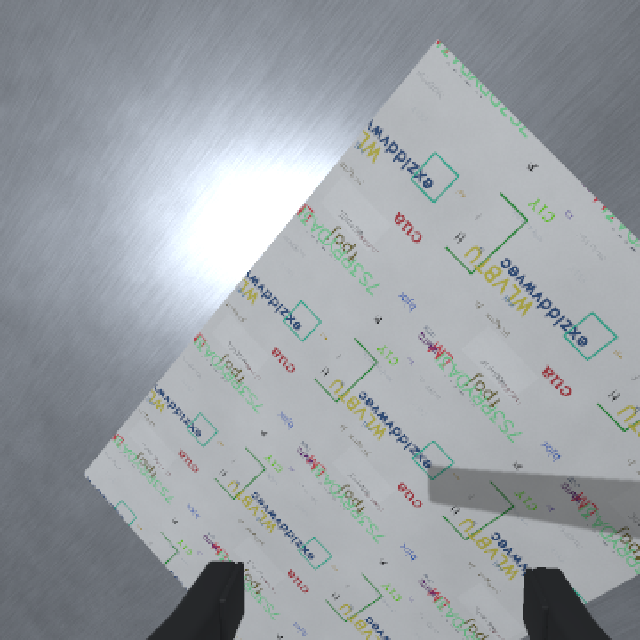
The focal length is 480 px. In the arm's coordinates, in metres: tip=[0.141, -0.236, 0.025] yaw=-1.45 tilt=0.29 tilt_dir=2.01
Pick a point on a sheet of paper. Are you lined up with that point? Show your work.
Sheet of paper: at (450, 395)
Going straight down, the gripper lands at: (428, 474)
Offset right in the picture ≈ 0.009 m
Offset up in the picture ≈ 0.039 m
Picture right, in the arm's axes = (cos(yaw), sin(yaw)) = (cos(-1.45), sin(-1.45)) = (0.121, -0.993)
Picture up, in the arm's axes = (-sin(yaw), cos(yaw)) = (0.993, 0.121)
Move = offset right · picture right + offset up · picture up = 0.009 · (0.121, -0.993) + 0.039 · (0.993, 0.121) = (0.040, -0.004) m
Target = tip + move = (0.141, -0.236) + (0.040, -0.004) = (0.181, -0.240) m
Distance to move = √(0.040² + (-0.004)²) = 0.040 m
Lined up (within 0.02 m)? 0.040 ≥ 0.02, so no
